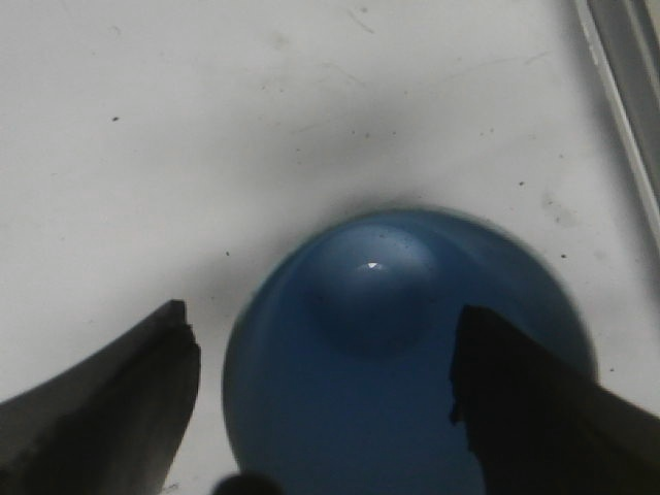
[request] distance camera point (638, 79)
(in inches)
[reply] Around 5.9 inches.
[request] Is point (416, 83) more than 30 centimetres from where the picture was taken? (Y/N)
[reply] N
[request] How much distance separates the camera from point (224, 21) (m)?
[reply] Estimated at 0.178 metres.
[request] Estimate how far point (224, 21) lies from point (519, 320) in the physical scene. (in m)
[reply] About 0.146 metres, straight-line.
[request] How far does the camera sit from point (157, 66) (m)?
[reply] Its depth is about 0.179 metres.
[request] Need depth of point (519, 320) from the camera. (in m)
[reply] About 0.176 metres from the camera.
